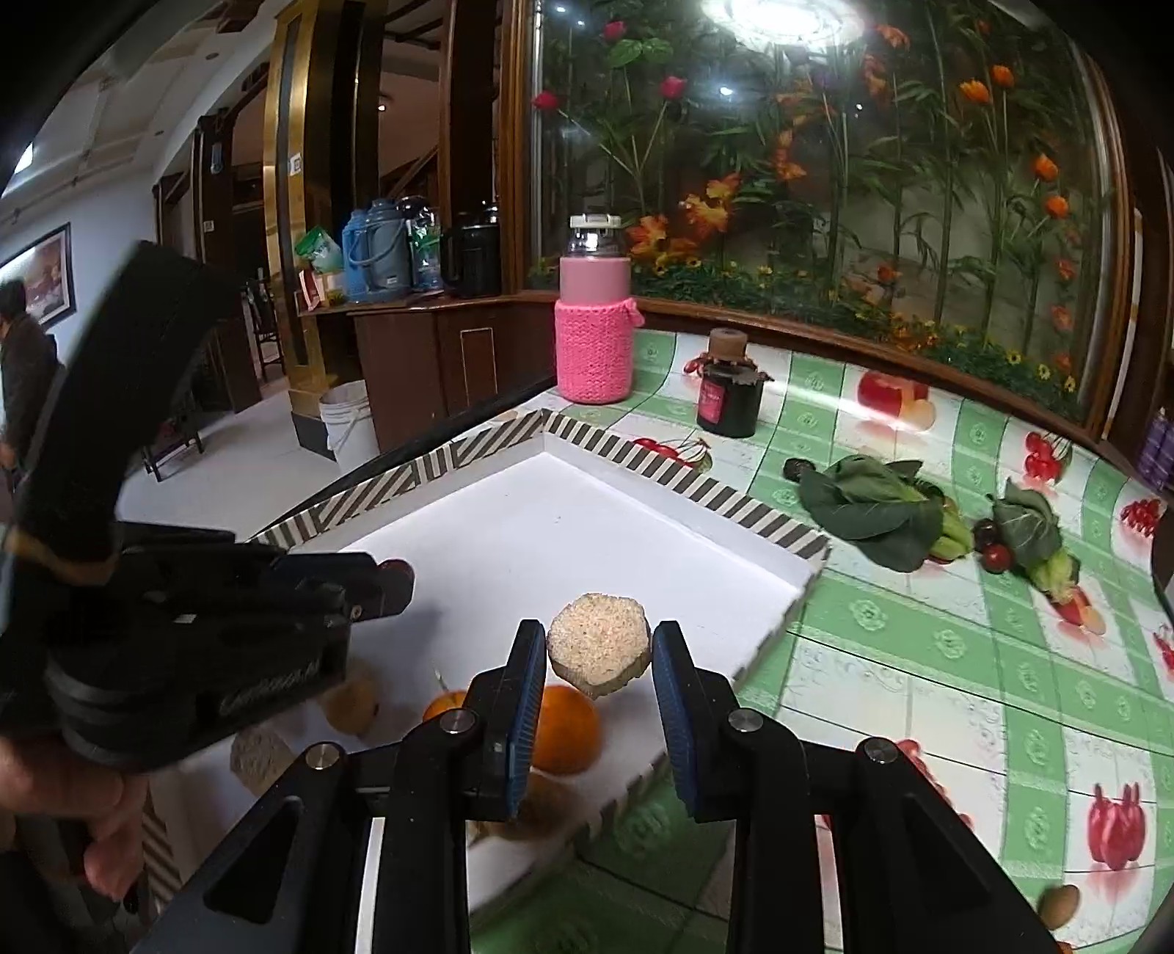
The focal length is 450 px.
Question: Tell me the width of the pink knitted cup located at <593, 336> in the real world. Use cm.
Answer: Close to 7.3 cm.

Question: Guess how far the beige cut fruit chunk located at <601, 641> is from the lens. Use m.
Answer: That's 0.115 m.

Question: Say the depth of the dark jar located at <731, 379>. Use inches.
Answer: 14.1 in or so.

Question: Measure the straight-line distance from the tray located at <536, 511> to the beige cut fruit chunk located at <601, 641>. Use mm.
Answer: ~176 mm

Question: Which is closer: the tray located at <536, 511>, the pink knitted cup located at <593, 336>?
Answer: It looks like the tray is nearer.

